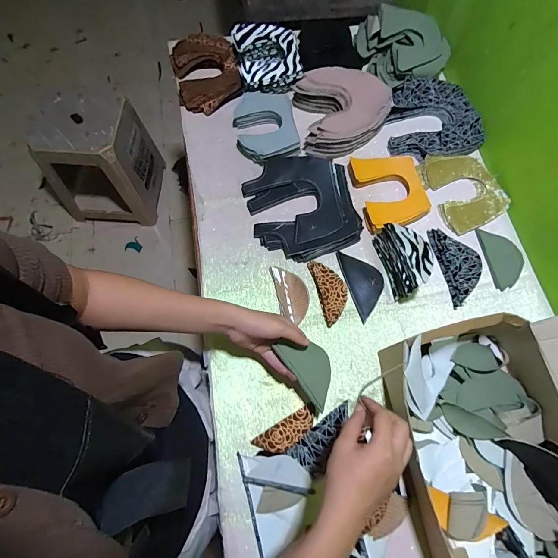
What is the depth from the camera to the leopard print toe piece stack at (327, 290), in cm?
59.1
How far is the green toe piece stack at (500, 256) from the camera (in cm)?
62.9
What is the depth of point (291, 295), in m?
0.58
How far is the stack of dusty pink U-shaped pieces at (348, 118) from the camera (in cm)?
69.5
